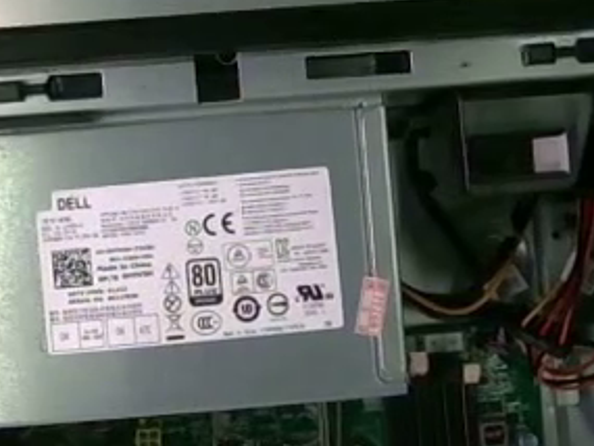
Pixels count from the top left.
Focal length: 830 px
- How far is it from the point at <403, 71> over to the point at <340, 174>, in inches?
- 1.2in
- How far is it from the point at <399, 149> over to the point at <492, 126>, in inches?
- 5.8in
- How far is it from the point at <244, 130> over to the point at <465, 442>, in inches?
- 8.3in
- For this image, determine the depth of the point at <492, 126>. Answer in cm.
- 22.8cm
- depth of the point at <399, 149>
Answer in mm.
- 376mm
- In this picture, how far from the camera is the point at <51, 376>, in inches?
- 8.3in
